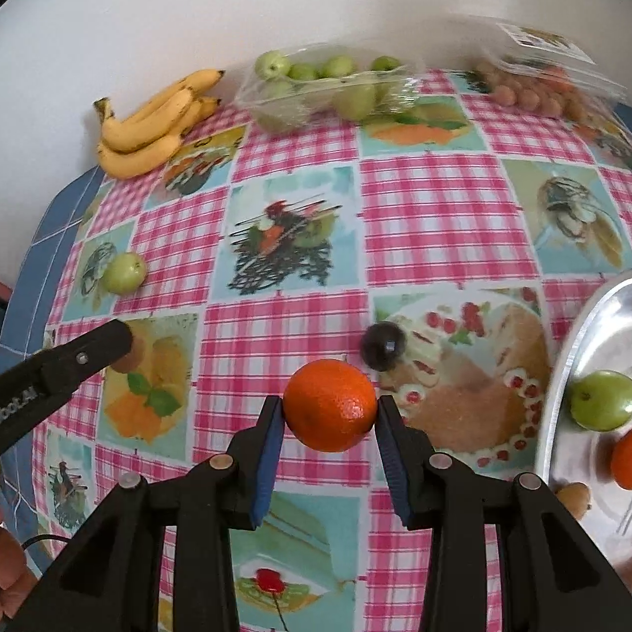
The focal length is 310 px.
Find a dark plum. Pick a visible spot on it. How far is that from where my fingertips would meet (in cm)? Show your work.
Where the fingertips would meet: pixel (329, 409), depth: about 12.9 cm
Dark plum: pixel (382, 346), depth: about 16.0 cm
Forward = object depth - fingertip depth = 16.0 - 12.9 = 3.1 cm
Right of the fingertips: about 2.8 cm
Down from the fingertips: about -2.5 cm
Distance = sqrt(forward^2 + right^2 + down^2) = sqrt(3.1^2 + 2.8^2 + (-2.5)^2) = 4.9 cm
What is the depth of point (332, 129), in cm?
26.0
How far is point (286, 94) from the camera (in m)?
0.21
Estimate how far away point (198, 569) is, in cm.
4.1
